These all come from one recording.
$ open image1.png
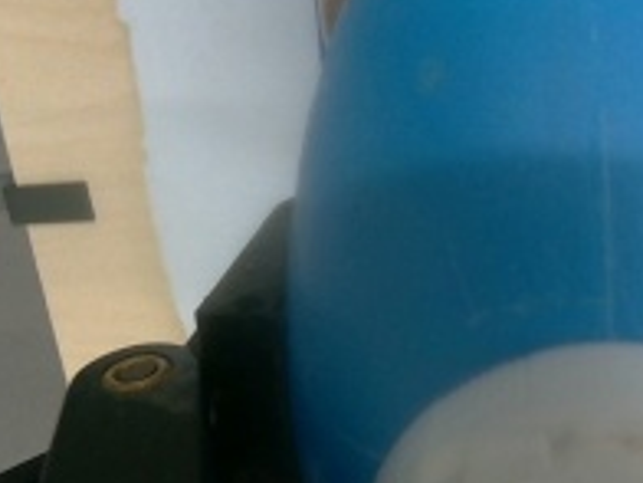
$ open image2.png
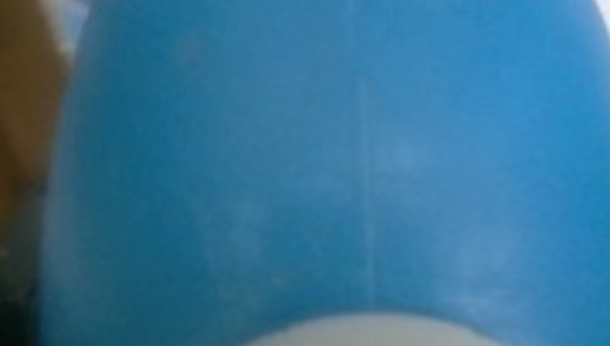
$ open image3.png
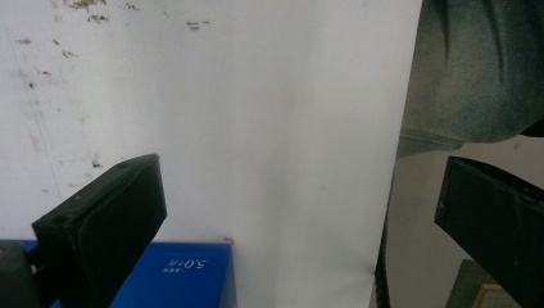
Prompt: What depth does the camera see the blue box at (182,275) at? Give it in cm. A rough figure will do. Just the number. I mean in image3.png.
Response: 23

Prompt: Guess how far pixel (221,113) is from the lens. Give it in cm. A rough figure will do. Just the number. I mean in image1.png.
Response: 35

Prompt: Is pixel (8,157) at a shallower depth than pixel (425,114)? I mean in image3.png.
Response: yes

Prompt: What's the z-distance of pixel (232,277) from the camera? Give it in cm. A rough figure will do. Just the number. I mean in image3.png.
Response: 27

